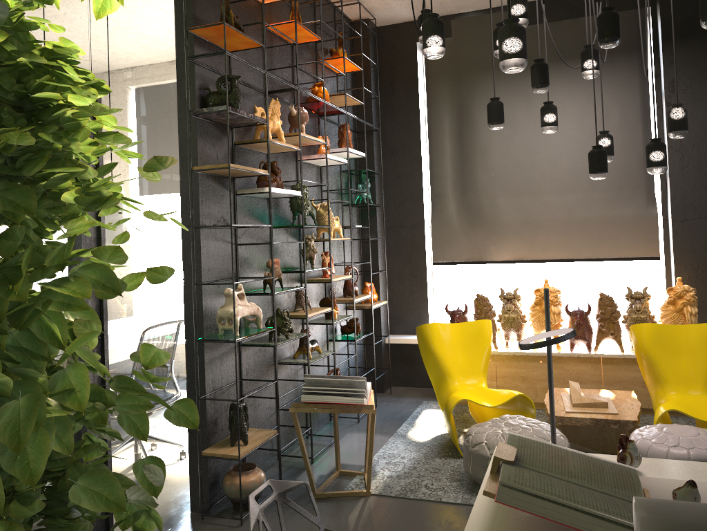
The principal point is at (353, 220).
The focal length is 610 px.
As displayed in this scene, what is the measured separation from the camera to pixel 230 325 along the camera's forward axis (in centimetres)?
368

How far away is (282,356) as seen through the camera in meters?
4.65

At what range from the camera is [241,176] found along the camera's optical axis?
407 centimetres

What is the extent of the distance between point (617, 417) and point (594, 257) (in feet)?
6.76

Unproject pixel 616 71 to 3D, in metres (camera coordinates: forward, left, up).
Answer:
(5.90, -2.54, 1.44)

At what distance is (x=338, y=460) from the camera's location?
166 inches

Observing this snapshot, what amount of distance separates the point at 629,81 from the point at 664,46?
0.43 m

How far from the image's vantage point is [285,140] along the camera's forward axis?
15.5ft

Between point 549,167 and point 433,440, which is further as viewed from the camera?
point 549,167

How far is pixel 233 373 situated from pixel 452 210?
3236 millimetres

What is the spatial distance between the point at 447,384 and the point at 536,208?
216 centimetres

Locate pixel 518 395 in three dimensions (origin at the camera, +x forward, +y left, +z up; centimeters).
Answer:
(447, -121, -127)

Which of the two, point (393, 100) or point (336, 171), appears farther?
point (393, 100)

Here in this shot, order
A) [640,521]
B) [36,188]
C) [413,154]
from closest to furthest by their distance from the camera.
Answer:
[36,188]
[640,521]
[413,154]

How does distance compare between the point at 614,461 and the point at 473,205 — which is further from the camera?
the point at 473,205

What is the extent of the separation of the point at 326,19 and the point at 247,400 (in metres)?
3.59

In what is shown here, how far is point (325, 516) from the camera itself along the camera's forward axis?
3.58 metres

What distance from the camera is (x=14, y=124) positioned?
36.5 inches

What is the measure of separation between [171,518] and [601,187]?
469 centimetres

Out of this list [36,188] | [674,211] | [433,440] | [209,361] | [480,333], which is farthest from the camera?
[674,211]

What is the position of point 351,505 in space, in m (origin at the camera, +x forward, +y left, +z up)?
(3.72, 0.01, -1.73)

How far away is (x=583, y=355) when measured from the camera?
211 inches

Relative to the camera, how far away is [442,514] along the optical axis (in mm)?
3551
